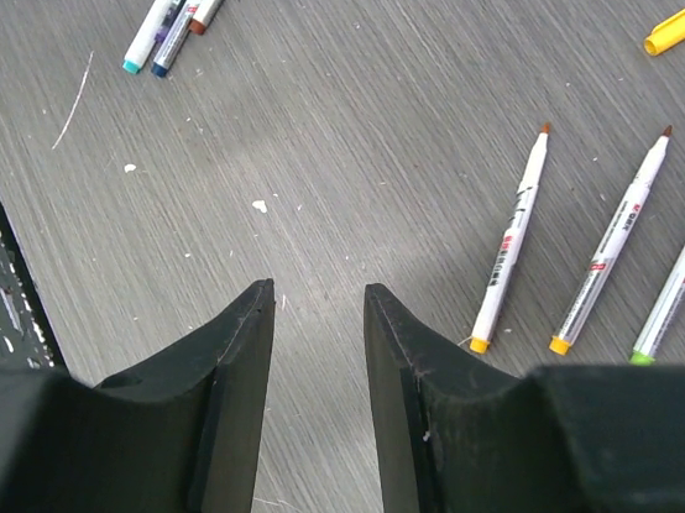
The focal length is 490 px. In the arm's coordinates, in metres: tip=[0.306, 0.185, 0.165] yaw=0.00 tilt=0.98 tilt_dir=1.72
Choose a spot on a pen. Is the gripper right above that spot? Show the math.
Pen: pixel (637, 192)
Where the gripper would land: (378, 284)
Gap right in the image ≈ 0.140 m
Gap up in the image ≈ 0.049 m
Image right, in the arm's axes = (cos(yaw), sin(yaw)) = (cos(0.00), sin(0.00)) = (1.000, 0.000)
Image up, in the arm's axes = (-sin(yaw), cos(yaw)) = (0.000, 1.000)
Move = gap right · image right + gap up · image up = 0.140 · (1.000, 0.000) + 0.049 · (0.000, 1.000) = (0.140, 0.049) m
Target = tip + move = (0.306, 0.185) + (0.140, 0.049) = (0.446, 0.234) m
Length of the move = √(0.140² + 0.049²) = 0.148 m
Lined up (within 0.02 m)? 0.148 ≥ 0.02, so no
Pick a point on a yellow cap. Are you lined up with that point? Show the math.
Yellow cap: pixel (558, 345)
Where the gripper would land: (378, 284)
Gap right in the image ≈ 0.099 m
Gap up in the image ≈ -0.033 m
Image right, in the arm's axes = (cos(yaw), sin(yaw)) = (cos(0.00), sin(0.00)) = (1.000, 0.000)
Image up, in the arm's axes = (-sin(yaw), cos(yaw)) = (0.000, 1.000)
Move = gap right · image right + gap up · image up = 0.099 · (1.000, 0.000) + (-0.033) · (0.000, 1.000) = (0.099, -0.033) m
Target = tip + move = (0.306, 0.185) + (0.099, -0.033) = (0.405, 0.152) m
Length of the move = √(0.099² + (-0.033)²) = 0.104 m
Lined up (within 0.02 m)? 0.104 ≥ 0.02, so no
